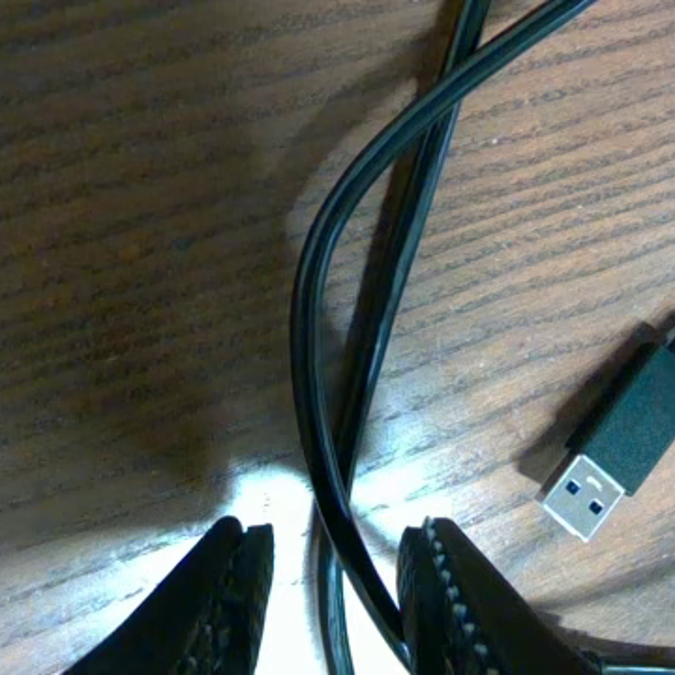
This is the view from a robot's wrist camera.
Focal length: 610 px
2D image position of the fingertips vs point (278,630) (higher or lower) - higher
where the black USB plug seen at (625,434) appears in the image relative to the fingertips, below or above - above
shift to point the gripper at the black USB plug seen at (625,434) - 2 in right / 0 in up
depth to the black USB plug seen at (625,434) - 5 in
